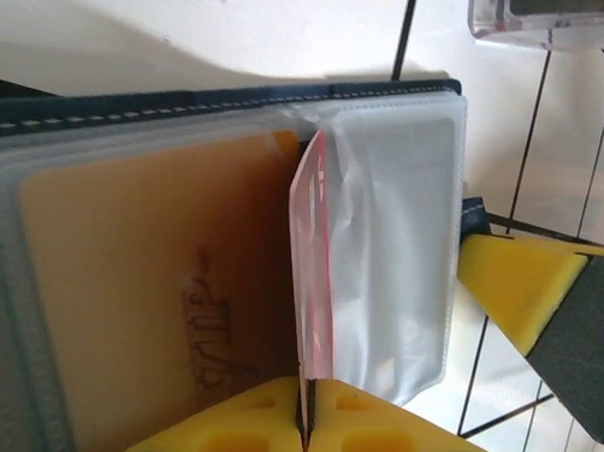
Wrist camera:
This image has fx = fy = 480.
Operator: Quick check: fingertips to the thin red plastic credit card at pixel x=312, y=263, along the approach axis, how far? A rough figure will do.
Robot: approximately 0.02 meters
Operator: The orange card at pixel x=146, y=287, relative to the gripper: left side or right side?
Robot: left
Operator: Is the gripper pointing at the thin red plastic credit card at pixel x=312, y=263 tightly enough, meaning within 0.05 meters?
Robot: yes
